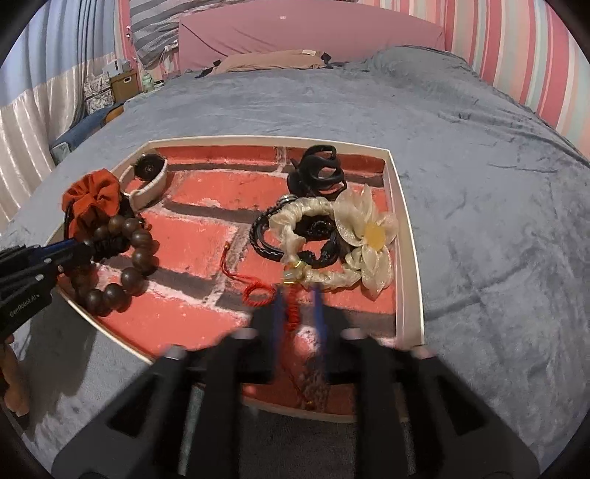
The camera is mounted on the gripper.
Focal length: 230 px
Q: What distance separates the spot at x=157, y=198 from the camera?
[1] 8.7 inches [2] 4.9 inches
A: [1] 8.7 inches
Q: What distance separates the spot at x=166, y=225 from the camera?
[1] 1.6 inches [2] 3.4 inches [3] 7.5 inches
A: [3] 7.5 inches
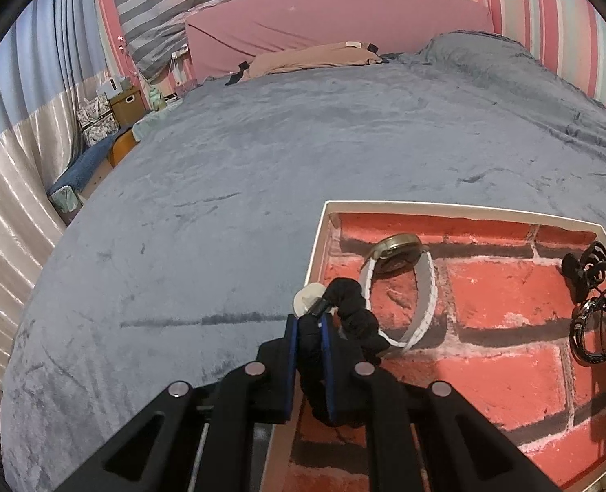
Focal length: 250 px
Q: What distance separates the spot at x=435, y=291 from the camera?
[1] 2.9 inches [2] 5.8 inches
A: [2] 5.8 inches
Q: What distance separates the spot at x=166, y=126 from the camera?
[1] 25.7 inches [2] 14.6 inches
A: [1] 25.7 inches
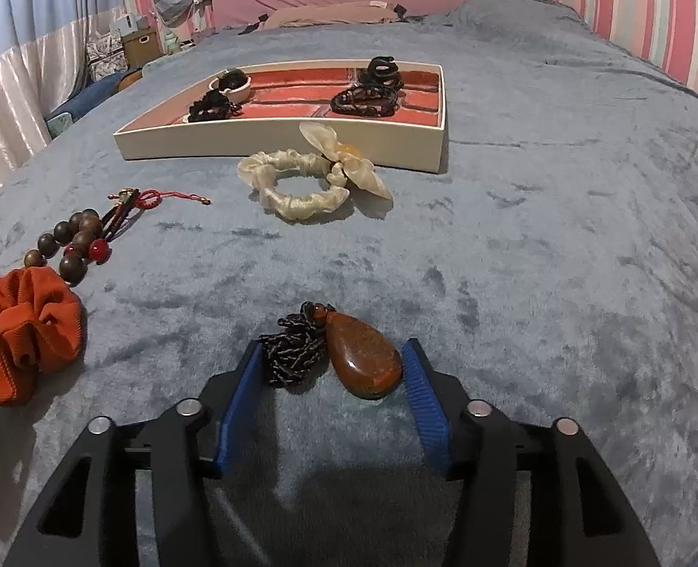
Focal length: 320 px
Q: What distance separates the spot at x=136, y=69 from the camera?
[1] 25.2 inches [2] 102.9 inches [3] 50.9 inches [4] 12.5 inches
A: [3] 50.9 inches
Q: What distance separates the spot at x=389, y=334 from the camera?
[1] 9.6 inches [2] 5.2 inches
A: [2] 5.2 inches
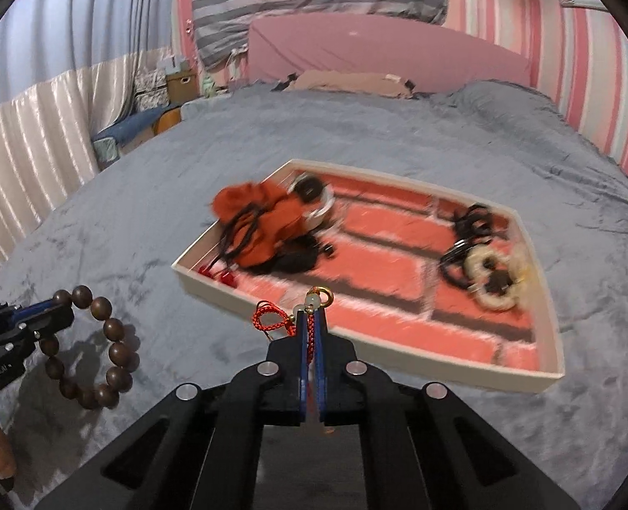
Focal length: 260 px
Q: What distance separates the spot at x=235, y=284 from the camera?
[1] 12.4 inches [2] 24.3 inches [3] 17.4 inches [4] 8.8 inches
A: [4] 8.8 inches
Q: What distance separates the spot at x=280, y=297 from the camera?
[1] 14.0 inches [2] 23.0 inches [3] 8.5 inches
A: [3] 8.5 inches
